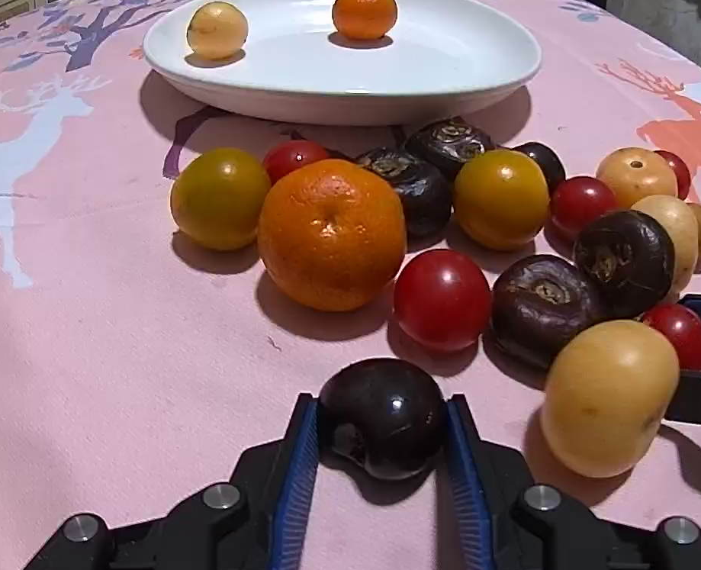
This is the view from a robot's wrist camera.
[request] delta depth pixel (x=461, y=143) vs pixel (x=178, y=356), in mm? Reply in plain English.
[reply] Pixel (x=461, y=143) sits 53 millimeters further back.
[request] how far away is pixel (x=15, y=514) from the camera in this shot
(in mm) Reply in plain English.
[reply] Somewhere near 97 millimeters.
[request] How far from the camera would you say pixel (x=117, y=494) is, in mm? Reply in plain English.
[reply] Roughly 108 millimeters.
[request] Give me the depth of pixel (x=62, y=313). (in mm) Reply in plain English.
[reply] Maybe 147 millimeters.
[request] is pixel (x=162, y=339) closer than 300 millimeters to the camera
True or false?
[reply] True.
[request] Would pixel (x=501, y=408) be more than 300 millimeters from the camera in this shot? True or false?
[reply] False.
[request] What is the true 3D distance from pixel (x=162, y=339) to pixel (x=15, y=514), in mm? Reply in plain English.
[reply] My estimate is 76 millimeters.
